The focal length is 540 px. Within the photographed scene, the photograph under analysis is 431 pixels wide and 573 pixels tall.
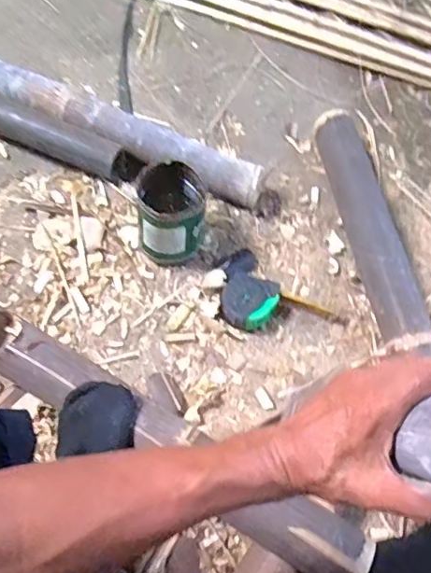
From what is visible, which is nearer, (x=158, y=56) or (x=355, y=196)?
(x=355, y=196)

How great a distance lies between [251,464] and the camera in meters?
0.370

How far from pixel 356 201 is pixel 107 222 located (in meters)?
0.397

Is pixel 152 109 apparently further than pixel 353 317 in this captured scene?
Yes

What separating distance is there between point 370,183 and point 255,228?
0.630 ft

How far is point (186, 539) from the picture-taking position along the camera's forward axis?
648 millimetres

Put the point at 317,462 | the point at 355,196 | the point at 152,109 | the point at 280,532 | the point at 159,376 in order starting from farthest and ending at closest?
the point at 152,109 > the point at 355,196 > the point at 159,376 > the point at 280,532 > the point at 317,462

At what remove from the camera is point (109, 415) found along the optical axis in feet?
2.065

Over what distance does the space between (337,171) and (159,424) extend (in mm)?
518

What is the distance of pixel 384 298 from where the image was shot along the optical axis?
2.536 ft

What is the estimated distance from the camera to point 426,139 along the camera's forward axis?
0.978m

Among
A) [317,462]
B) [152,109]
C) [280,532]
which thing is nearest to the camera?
[317,462]

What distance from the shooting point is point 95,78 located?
102.7cm

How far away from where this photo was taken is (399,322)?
2.474 ft

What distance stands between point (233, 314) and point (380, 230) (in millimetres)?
253

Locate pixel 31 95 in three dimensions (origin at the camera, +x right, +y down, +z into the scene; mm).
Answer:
(-304, -315, 904)

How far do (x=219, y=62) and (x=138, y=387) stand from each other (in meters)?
0.651

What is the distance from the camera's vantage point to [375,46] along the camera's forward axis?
1.061m

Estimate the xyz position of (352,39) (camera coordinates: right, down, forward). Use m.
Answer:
(0.268, -0.481, 1.062)

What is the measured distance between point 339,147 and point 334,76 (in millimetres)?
202

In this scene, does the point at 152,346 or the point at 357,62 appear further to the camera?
the point at 357,62

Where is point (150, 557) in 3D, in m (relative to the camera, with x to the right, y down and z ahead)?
(-0.076, 0.321, 0.626)

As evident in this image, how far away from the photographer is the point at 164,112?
973 mm
